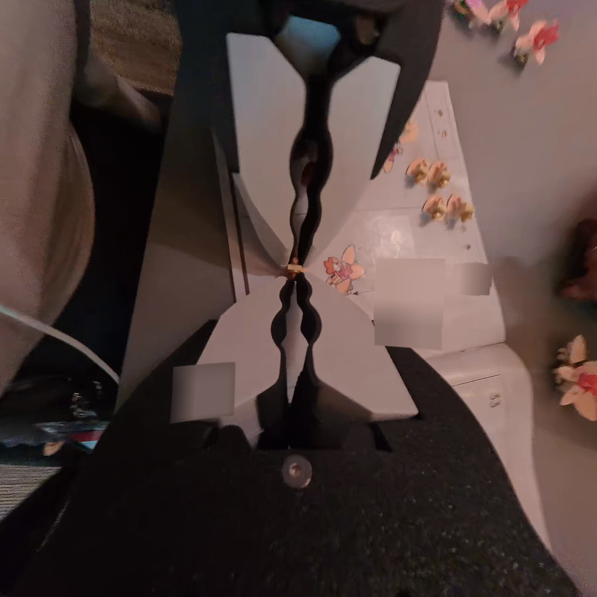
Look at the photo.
further back: the point at (65, 37) or the point at (473, 1): the point at (473, 1)
depth to the point at (276, 28): 8.1 cm
camera-to-table at (529, 143) distance: 20.5 cm
lens-to-point at (169, 68) distance: 87.9 cm
camera depth of the point at (350, 376): 7.3 cm
